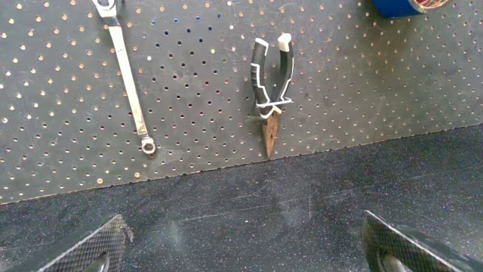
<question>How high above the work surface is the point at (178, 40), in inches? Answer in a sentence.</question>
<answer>It's 7.2 inches up.</answer>
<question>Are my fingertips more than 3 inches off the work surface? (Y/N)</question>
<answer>Y</answer>
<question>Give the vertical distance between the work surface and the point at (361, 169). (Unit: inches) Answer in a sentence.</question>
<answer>It's 0.0 inches up.</answer>
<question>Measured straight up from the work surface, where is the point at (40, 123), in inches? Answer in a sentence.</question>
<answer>Its height is 4.2 inches.</answer>
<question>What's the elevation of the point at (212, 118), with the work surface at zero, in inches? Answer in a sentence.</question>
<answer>Its height is 3.2 inches.</answer>
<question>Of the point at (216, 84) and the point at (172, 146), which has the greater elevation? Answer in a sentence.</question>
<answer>The point at (216, 84) is higher.</answer>
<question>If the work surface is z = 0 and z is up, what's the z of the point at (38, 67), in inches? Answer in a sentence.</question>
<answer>Its height is 6.8 inches.</answer>
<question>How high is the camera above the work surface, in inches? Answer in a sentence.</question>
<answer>It's 9.0 inches up.</answer>
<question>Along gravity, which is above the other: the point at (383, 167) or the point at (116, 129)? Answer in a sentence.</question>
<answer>It's the point at (116, 129).</answer>
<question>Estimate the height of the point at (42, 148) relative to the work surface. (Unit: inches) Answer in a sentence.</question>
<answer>It's 2.9 inches up.</answer>
